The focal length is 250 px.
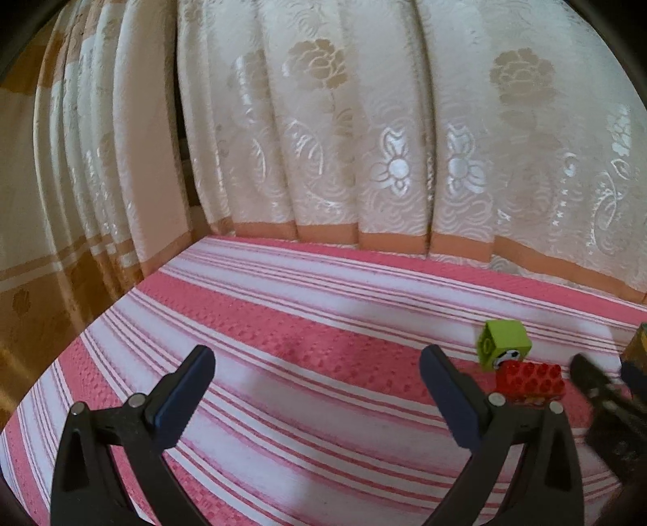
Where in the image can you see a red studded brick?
(530, 380)

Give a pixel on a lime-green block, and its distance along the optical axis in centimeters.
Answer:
[504,342], 14.5 centimeters

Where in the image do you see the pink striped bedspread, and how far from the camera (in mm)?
(323,307), 249 mm

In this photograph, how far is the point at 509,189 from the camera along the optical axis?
0.758 feet

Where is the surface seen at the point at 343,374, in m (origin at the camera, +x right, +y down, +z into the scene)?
(0.020, 0.075, 0.180)

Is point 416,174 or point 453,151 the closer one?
point 453,151

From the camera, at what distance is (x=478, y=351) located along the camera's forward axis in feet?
0.57

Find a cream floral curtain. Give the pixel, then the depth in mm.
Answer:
(364, 141), 250 mm

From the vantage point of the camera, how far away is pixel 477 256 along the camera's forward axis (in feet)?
0.91

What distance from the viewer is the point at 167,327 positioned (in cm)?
23.4

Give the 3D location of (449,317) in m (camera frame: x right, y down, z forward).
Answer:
(0.132, 0.040, 0.218)

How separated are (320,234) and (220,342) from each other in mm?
213

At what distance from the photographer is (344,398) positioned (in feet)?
0.53

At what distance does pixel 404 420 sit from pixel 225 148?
392 millimetres

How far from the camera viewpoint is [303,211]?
348mm

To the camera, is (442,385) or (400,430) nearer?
(442,385)

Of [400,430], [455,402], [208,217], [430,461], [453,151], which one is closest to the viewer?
[455,402]

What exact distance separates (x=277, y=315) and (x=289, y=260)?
11.0 centimetres

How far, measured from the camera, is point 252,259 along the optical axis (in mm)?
348

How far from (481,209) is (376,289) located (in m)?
0.16

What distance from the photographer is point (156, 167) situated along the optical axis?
0.31 metres
